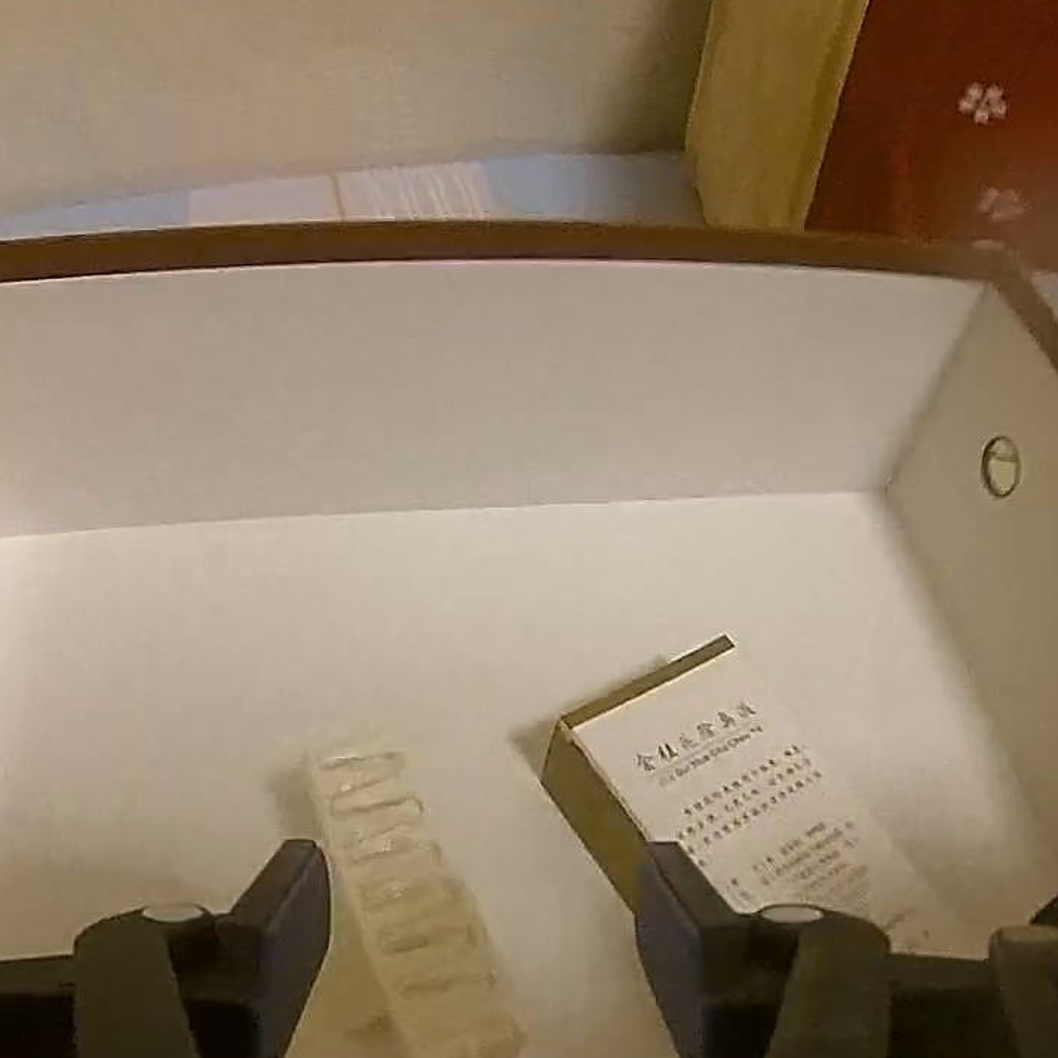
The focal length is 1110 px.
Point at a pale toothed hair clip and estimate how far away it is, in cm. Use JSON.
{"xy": [401, 895], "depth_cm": 24.6}
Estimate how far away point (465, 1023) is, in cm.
22.7
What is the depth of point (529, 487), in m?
0.375
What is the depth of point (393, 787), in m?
0.261
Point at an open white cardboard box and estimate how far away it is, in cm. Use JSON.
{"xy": [1033, 395], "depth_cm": 31.6}
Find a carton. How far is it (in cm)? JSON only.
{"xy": [730, 796], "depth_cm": 28.0}
